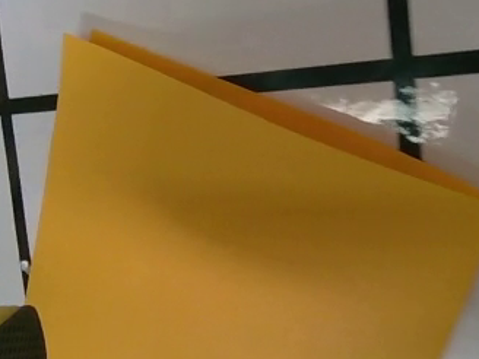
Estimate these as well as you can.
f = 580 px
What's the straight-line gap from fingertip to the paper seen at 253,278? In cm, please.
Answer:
2.6 cm away.
